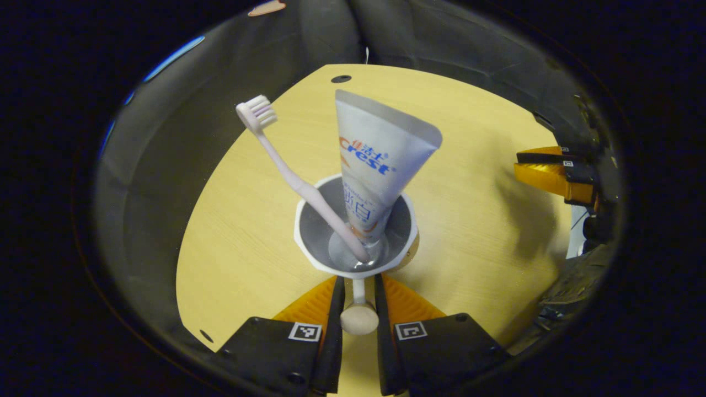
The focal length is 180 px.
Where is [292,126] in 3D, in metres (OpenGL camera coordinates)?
(-0.102, 0.144, -0.261)

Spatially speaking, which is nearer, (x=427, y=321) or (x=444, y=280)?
(x=427, y=321)

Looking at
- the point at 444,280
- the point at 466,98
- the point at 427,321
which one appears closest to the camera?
the point at 427,321

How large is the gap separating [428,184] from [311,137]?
18.7 centimetres

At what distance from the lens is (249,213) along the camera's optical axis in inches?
8.77

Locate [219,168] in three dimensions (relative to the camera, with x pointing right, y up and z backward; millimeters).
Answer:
(-256, 73, -264)

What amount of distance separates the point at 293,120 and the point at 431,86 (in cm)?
28.0

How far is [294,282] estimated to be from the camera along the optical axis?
187 millimetres

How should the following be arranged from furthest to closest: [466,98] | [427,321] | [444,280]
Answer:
1. [466,98]
2. [444,280]
3. [427,321]

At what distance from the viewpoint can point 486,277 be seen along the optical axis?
0.160m

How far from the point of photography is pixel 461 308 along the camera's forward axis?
15.3 centimetres

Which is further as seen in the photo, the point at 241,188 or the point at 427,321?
the point at 241,188

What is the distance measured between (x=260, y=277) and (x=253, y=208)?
0.364 ft

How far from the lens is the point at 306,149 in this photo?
242mm

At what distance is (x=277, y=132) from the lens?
26.0 centimetres

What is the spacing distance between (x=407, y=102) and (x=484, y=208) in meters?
0.228

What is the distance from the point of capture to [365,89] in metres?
0.267

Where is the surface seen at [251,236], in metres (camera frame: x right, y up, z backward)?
(-0.140, -0.055, -0.211)

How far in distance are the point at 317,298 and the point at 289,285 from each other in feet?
0.367

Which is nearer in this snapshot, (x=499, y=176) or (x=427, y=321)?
(x=427, y=321)

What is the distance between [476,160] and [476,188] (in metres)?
0.052

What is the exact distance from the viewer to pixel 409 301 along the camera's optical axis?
0.093 m

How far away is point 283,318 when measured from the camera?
0.073 metres
